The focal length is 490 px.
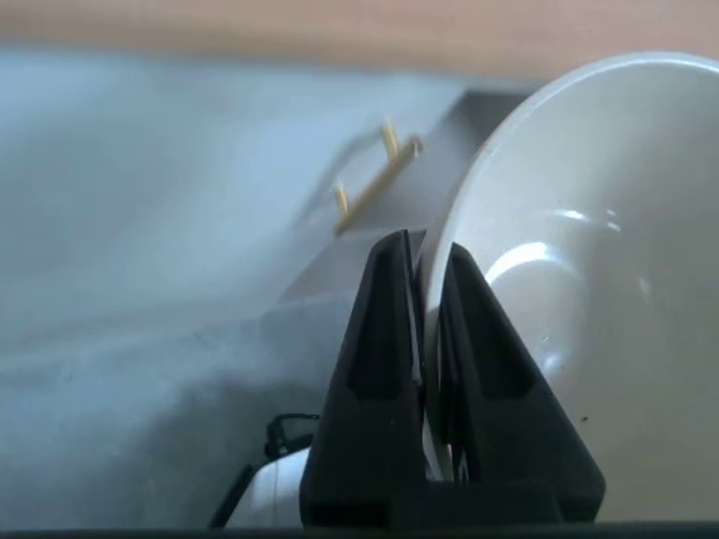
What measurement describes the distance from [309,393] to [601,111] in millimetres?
844

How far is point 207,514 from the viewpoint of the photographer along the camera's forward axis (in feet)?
2.581

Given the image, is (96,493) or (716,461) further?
(96,493)

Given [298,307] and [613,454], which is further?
[298,307]

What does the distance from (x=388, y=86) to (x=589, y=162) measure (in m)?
0.137

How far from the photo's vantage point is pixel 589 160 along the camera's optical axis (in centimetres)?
15.0

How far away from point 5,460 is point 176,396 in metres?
0.233

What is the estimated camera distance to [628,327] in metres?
0.169

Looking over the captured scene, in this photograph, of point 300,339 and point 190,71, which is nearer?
point 190,71

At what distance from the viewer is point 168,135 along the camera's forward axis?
0.243m

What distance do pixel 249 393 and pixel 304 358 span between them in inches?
4.73

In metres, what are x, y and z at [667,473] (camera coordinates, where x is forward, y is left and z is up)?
(0.146, -0.096, -0.064)

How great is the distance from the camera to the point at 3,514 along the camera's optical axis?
0.681 meters

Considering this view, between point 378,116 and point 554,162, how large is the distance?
15.7 cm

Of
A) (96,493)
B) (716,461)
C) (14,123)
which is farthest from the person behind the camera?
(96,493)

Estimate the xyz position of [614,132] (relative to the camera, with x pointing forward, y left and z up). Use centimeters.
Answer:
(14.1, -7.6, 4.1)

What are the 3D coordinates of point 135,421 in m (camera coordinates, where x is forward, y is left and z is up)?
(0.783, 0.352, -0.239)

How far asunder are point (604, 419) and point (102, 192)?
269mm

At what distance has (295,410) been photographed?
89.6 centimetres

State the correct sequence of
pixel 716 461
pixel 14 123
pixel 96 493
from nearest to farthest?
pixel 716 461 → pixel 14 123 → pixel 96 493

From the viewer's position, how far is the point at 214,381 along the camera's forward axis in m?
0.853

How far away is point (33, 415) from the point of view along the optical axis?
0.729 metres

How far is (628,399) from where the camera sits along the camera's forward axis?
0.162 m
